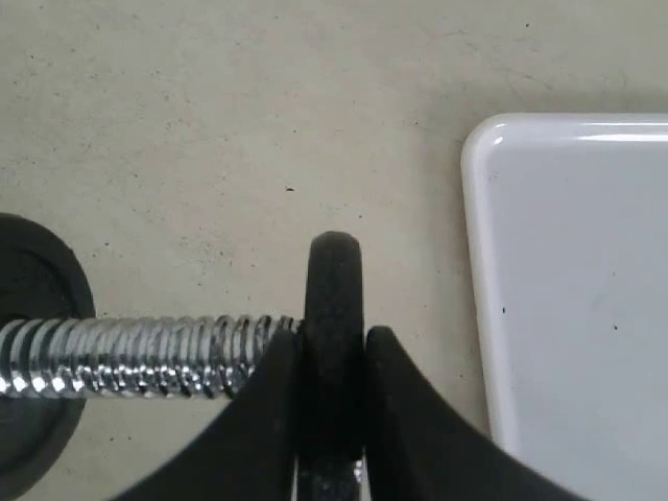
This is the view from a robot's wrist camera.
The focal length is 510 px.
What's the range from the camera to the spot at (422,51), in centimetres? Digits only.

31.6

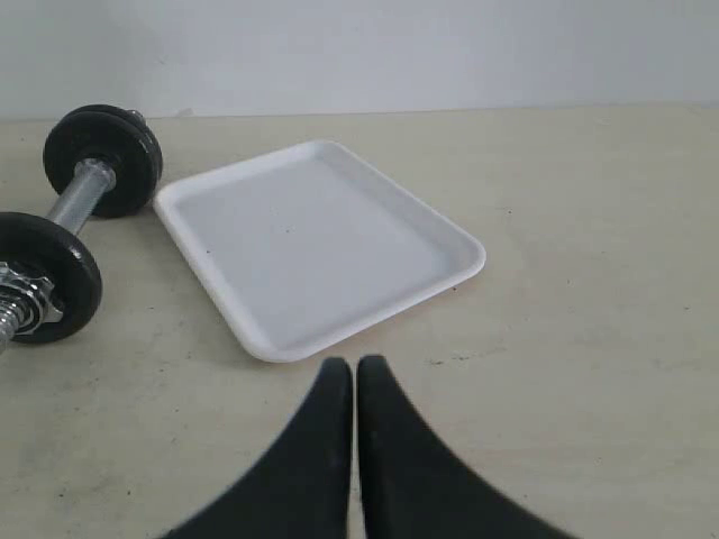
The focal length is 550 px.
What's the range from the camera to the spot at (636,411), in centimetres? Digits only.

31.1

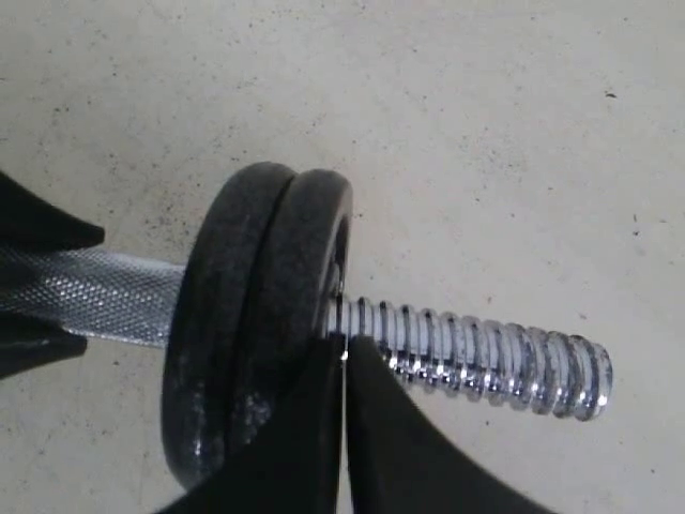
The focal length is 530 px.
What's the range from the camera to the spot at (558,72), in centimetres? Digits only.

21.4

